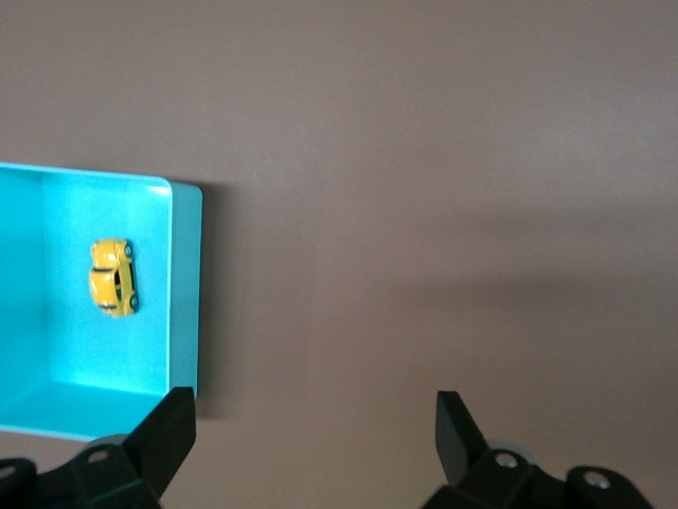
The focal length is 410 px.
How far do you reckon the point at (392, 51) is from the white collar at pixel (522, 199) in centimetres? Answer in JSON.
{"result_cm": null}
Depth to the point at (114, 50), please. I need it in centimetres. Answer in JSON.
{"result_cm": 50.7}
